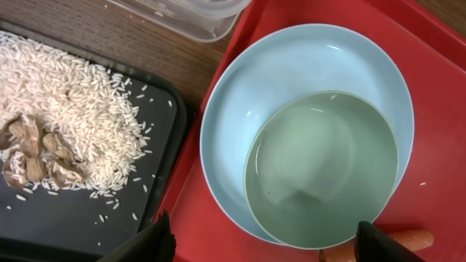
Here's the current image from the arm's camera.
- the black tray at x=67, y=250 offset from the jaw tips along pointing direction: 8.2 centimetres.
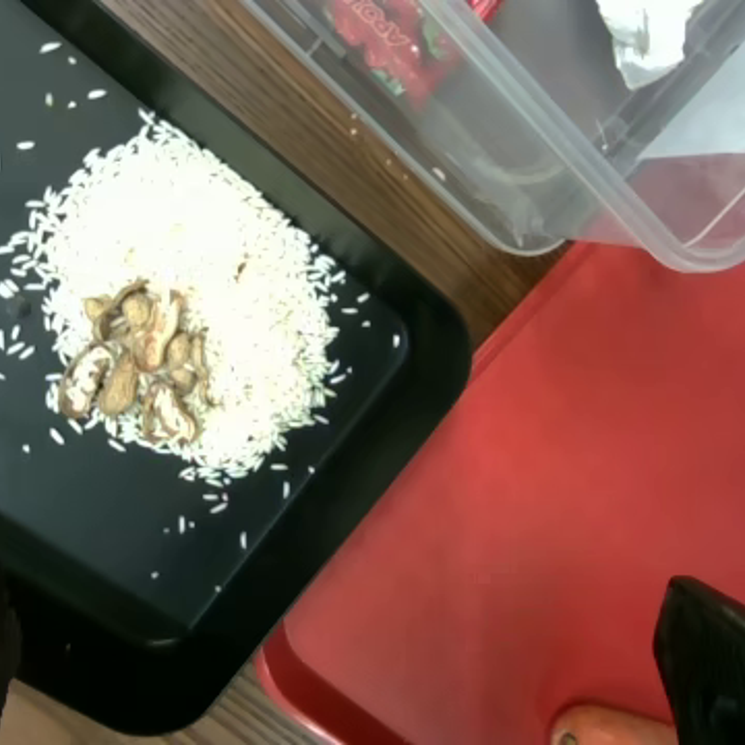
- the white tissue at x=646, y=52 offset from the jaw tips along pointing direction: 18.6 centimetres.
